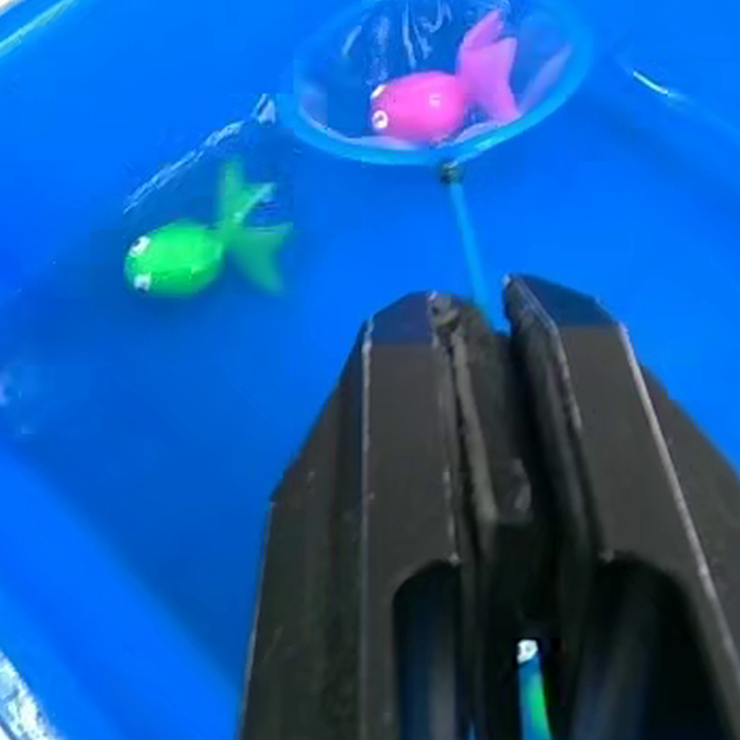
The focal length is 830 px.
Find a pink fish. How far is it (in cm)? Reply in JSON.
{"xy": [417, 109], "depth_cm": 18.6}
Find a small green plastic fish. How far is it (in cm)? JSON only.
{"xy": [177, 258], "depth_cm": 19.3}
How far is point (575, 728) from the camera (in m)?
0.066
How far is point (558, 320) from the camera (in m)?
0.076
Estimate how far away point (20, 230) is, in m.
0.187
